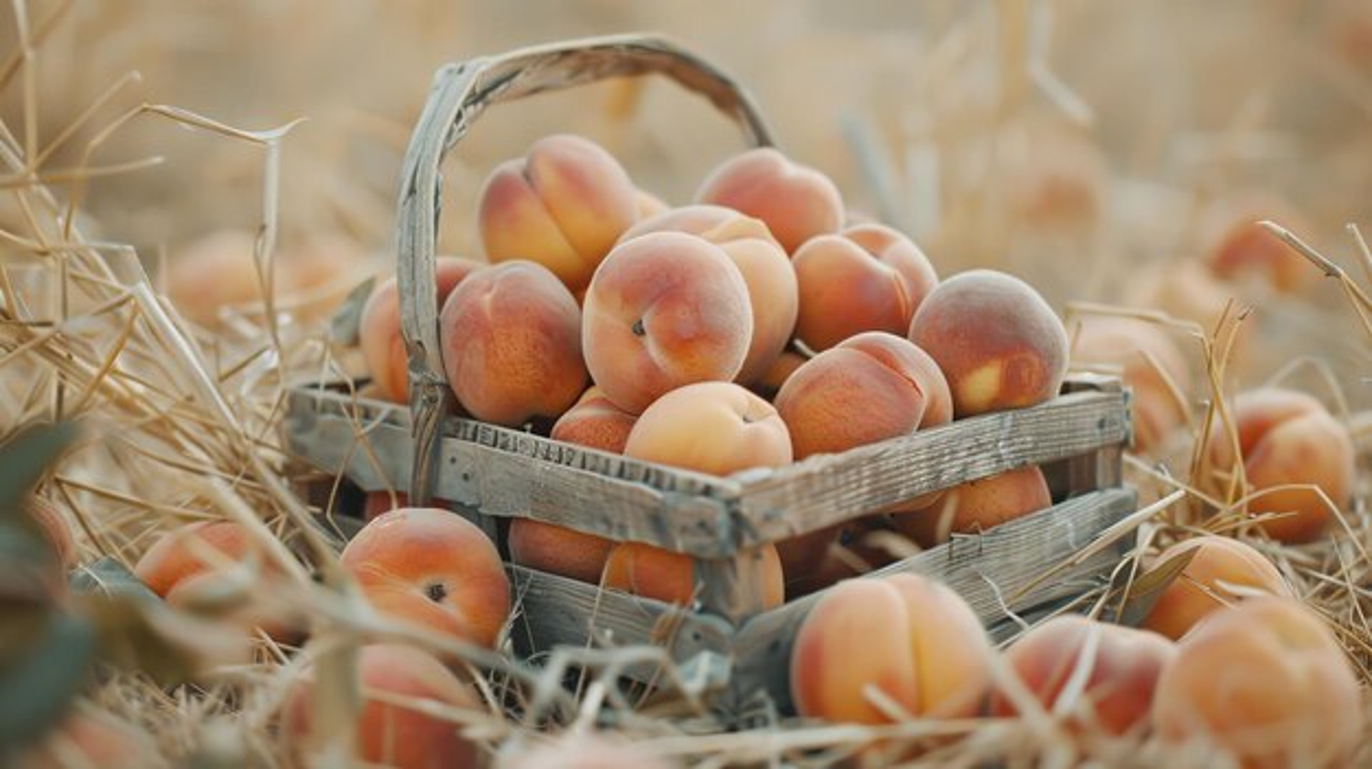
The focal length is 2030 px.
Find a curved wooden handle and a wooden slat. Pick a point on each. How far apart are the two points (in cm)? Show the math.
Curved wooden handle: at (452, 128), depth ≈ 84.3 cm
Wooden slat: at (961, 572), depth ≈ 79.2 cm
Offset across the image ≈ 27.2 cm
Depth offset = 84.3 - 79.2 = 5.1 cm
Distance = √(offset across the image² + depth offset²) = √(27.2² + 5.1²) = 27.7 cm
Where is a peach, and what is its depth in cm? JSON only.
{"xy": [890, 651], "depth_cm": 70.1}
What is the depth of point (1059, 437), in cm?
82.9
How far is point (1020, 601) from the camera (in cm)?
81.4
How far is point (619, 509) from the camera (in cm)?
75.4
